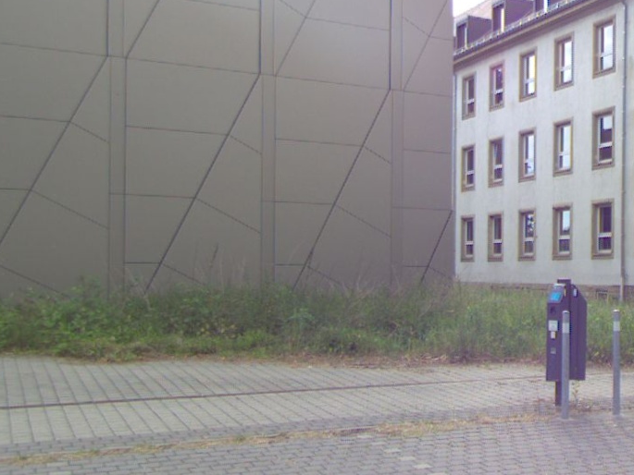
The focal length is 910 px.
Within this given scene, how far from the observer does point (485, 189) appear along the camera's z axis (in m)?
43.4

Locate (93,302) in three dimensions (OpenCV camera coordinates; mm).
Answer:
(-3320, 991, 15464)

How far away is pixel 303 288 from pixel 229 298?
4.24 feet

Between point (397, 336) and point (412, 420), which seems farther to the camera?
point (397, 336)

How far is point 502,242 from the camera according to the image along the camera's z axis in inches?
1643

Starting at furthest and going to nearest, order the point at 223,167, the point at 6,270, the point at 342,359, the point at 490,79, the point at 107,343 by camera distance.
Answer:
the point at 490,79, the point at 223,167, the point at 6,270, the point at 107,343, the point at 342,359

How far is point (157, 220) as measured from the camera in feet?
60.3

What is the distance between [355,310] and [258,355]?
2.34 m

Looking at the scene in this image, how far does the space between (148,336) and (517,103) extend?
29043mm

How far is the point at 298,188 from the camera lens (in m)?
19.2

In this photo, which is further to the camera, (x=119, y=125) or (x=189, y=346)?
(x=119, y=125)

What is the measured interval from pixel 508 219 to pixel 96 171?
26.3 m

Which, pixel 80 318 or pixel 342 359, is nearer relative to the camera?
pixel 342 359

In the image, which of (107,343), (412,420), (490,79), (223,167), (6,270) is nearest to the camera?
(412,420)

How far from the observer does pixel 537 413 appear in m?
9.05

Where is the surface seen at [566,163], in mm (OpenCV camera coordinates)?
(10171, -2997, 36437)

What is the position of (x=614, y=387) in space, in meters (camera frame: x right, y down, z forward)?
(3.50, 1.73, 10.36)

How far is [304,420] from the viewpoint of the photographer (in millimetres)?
8758

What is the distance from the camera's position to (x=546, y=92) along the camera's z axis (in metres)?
38.2

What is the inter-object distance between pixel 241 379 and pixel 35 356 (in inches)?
132

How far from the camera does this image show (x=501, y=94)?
42.1 metres

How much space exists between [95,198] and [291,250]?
366 centimetres

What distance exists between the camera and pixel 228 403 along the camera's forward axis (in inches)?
387
